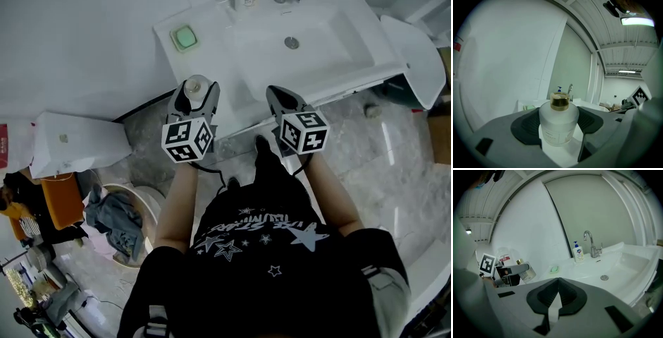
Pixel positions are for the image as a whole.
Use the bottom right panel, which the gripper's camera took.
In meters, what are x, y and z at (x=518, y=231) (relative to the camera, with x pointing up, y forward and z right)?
(0.364, 0.651, -0.645)

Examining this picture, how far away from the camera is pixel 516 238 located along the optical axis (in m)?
0.690

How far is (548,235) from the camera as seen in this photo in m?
0.549

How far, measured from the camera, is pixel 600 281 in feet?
0.950

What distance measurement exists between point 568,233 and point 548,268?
507mm

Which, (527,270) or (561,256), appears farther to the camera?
(561,256)

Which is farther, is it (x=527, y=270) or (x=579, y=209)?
(x=579, y=209)

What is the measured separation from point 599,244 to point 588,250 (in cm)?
19.1

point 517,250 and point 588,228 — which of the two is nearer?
point 588,228

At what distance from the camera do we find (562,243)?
526 millimetres

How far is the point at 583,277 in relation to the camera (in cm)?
36.2

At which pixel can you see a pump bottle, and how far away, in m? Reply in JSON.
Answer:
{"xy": [578, 252], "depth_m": 0.427}

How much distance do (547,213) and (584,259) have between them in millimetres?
667

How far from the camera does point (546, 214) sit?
0.502 metres

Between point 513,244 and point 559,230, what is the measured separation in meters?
0.886

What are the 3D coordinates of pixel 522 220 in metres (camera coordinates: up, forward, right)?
(0.527, 0.597, -0.563)

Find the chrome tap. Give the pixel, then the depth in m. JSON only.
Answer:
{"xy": [593, 252], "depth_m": 0.412}

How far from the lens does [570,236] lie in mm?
637

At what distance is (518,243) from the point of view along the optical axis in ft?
2.282
